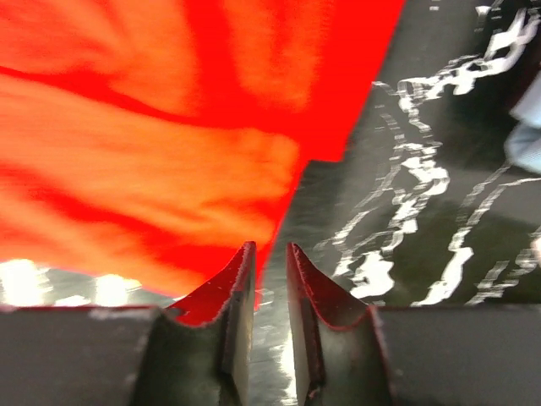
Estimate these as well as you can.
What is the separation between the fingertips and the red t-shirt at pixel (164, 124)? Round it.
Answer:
Measured at the fingertips, my distance to the red t-shirt is 3 inches.
